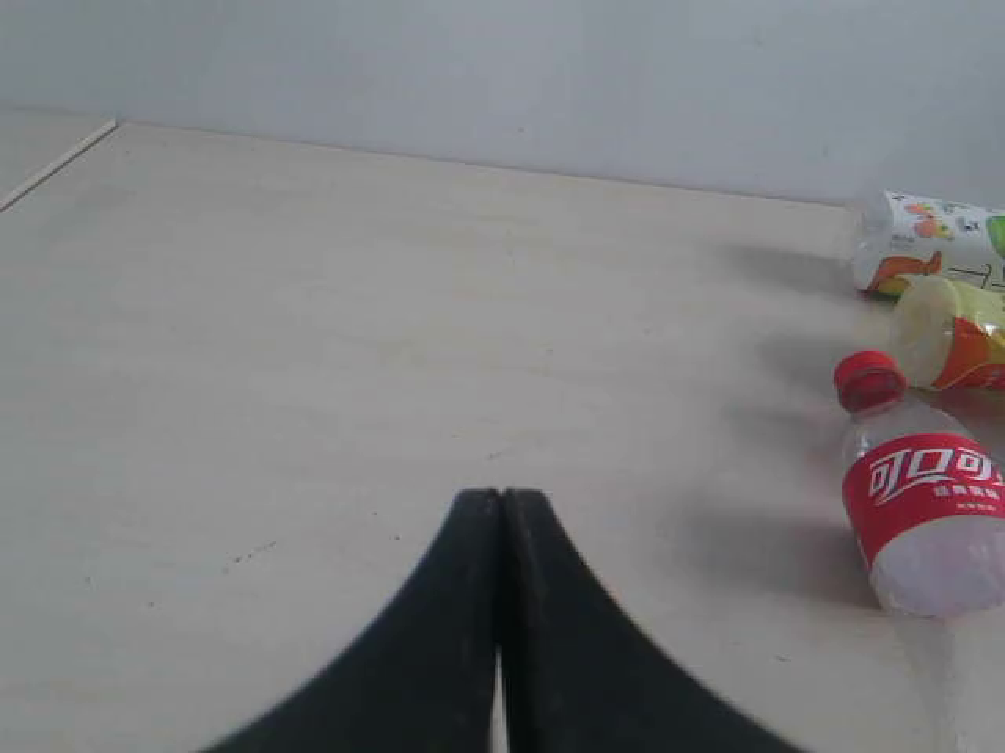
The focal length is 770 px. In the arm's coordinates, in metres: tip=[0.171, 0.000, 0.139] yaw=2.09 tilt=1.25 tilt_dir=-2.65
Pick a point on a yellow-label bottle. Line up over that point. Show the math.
Yellow-label bottle: pixel (952, 333)
Going straight down, the gripper lands: below the picture
Gap right in the picture ~ 0.251 m
Gap up in the picture ~ 0.254 m
Picture right, in the arm's axes = (cos(yaw), sin(yaw)) = (cos(2.09), sin(2.09)) = (-0.496, 0.868)
Picture up, in the arm's axes = (-sin(yaw), cos(yaw)) = (-0.868, -0.496)
Move = gap right * picture right + gap up * picture up = 0.251 * (-0.496, 0.868) + 0.254 * (-0.868, -0.496) = (-0.345, 0.092) m
Goal = tip + move = (0.171, 0.000) + (-0.345, 0.092) = (-0.174, 0.092) m
Length of the move = sqrt((-0.345)**2 + 0.092**2) = 0.357 m
Already lined up (within 0.02 m)? 0.357 >= 0.02, so no
